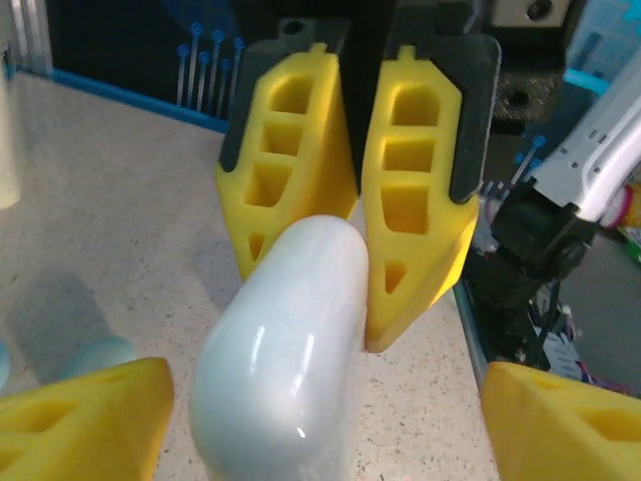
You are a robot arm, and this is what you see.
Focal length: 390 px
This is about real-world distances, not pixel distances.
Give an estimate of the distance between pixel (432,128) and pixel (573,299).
Approx. 57.4cm
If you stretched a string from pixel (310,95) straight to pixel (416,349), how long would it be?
Approx. 33.3cm
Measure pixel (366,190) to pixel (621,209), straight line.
Approx. 85.0cm
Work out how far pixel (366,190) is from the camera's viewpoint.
Approx. 8.6cm
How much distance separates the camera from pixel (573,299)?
Approx. 54.1cm
